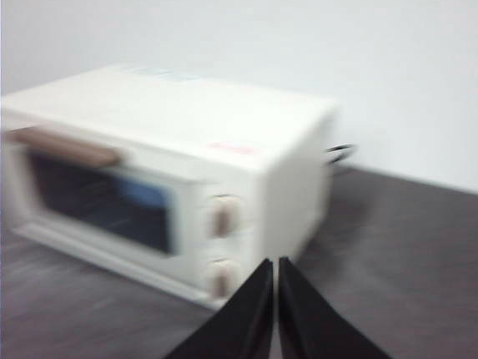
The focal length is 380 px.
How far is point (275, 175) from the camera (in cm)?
32.8
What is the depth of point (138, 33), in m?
0.821
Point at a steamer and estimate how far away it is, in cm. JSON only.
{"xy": [168, 177], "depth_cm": 35.8}
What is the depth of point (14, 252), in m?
0.509
